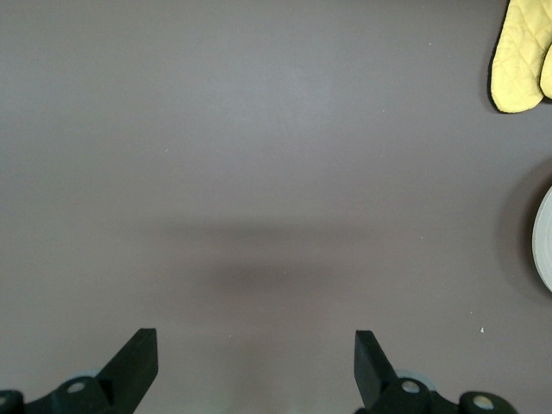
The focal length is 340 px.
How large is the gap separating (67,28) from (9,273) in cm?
43.9

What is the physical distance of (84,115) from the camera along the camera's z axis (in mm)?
554

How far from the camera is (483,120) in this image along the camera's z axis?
0.562 meters

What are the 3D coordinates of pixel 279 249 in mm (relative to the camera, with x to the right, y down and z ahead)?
(2, 69, 596)

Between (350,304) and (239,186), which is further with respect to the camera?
(350,304)

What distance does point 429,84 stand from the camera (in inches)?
21.69

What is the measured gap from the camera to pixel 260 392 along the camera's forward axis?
65.0 cm

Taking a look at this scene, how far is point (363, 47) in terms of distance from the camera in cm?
53.9

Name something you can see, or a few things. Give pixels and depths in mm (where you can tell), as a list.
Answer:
- plate (543, 241)
- oven mitts (523, 53): 535 mm

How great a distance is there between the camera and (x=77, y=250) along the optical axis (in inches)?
23.41

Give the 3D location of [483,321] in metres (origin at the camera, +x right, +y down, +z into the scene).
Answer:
(0.389, 0.210, 0.630)

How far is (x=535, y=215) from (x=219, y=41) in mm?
624

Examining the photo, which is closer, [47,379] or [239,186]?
[239,186]

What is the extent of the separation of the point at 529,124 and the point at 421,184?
0.673 ft

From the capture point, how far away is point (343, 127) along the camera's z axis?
0.562 m

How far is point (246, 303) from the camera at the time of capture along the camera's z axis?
614 millimetres

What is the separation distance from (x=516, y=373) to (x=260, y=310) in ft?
1.705
